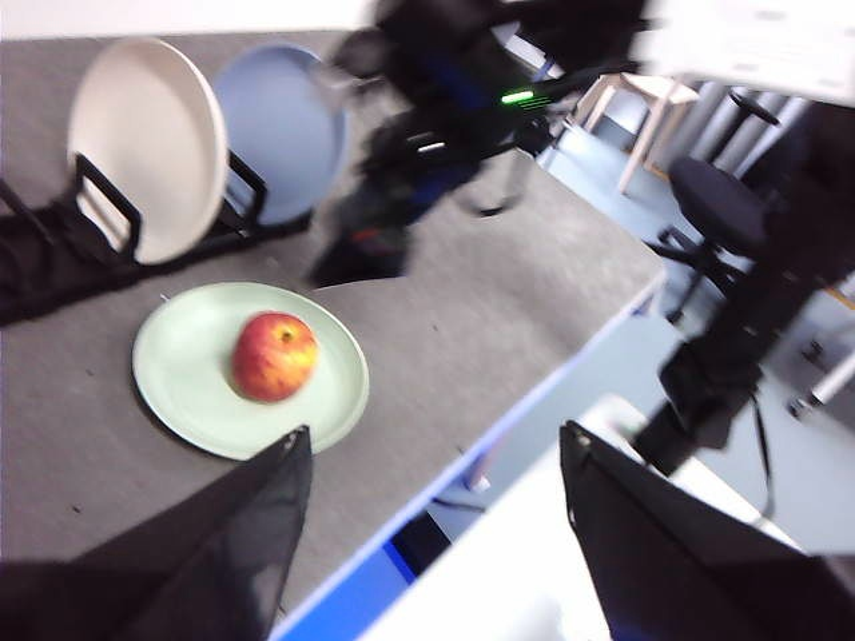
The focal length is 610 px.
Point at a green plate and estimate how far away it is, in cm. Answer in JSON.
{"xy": [175, 387], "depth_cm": 52.2}
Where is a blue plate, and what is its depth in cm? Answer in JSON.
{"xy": [282, 127], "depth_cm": 69.0}
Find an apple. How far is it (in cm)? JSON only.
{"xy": [277, 355], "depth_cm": 51.7}
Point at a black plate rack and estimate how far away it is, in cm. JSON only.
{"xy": [40, 267], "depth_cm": 54.2}
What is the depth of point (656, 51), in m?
0.381
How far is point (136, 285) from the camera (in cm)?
59.1
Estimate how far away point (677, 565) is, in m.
0.084
